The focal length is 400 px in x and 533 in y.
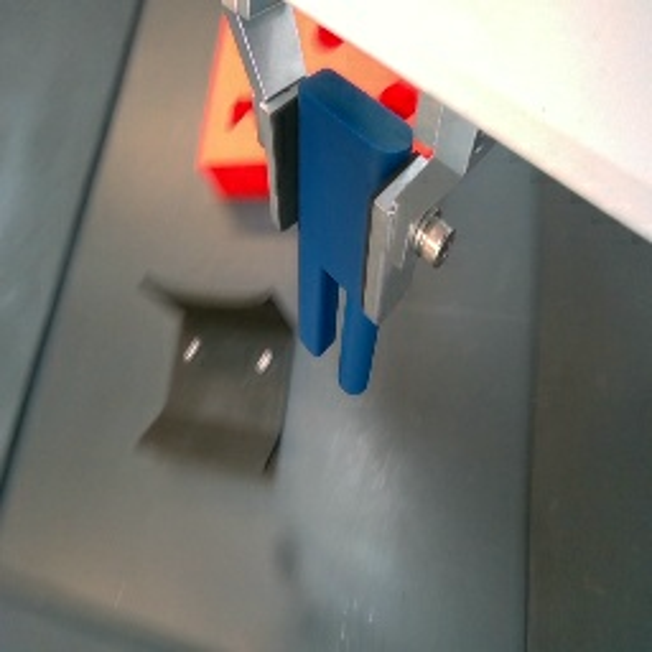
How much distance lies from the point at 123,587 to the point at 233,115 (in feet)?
1.149

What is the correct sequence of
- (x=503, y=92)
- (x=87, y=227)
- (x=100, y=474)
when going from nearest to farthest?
(x=503, y=92) < (x=100, y=474) < (x=87, y=227)

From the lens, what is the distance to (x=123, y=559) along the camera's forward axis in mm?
364

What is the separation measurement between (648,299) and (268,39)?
0.274 metres

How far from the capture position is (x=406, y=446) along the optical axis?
0.333m

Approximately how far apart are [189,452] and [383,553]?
0.562 ft

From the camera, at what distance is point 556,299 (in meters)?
0.314

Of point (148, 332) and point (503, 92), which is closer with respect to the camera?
point (503, 92)

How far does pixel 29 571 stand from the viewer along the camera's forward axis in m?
0.381

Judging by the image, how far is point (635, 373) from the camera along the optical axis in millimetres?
254

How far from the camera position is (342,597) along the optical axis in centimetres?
31.7

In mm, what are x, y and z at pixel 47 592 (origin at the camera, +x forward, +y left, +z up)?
(372, 257, -189)

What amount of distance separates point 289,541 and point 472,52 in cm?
32.2

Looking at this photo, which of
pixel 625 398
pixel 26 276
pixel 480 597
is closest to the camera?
pixel 625 398

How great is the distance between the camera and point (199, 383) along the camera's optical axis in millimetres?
380

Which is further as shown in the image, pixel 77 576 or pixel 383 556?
pixel 77 576

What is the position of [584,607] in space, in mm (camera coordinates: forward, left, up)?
(251, -170, -135)

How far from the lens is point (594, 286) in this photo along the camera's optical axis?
0.951 feet

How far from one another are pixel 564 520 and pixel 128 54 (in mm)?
611

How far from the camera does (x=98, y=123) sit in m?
0.488

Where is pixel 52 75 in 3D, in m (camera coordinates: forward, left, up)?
(0.467, 0.316, 0.223)

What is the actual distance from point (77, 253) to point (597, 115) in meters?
0.514

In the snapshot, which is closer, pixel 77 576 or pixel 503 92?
pixel 503 92
